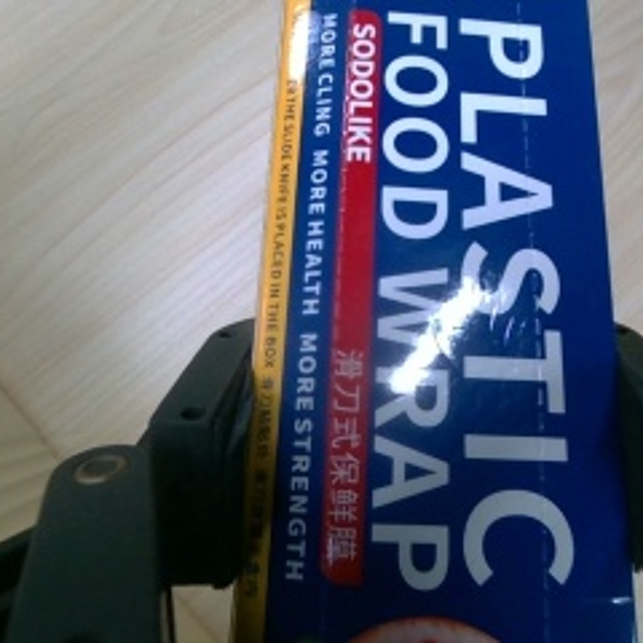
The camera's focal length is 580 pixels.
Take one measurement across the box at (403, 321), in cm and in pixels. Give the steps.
True span ≈ 5.4 cm
Edges: (258, 321), (612, 321)
Span in pixels = 612 - 258 = 354 px
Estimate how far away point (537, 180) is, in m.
0.096
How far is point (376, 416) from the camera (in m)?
0.083
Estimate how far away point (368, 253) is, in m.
0.091
